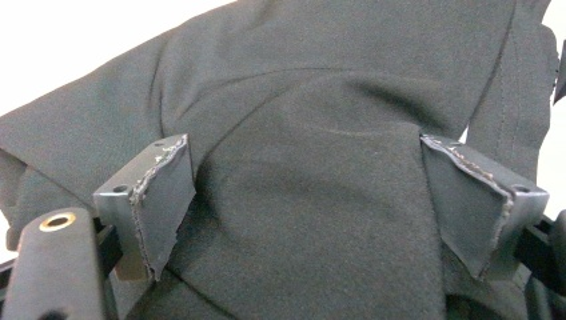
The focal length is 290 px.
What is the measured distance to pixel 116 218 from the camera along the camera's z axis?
0.235 feet

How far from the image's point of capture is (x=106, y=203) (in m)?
0.070
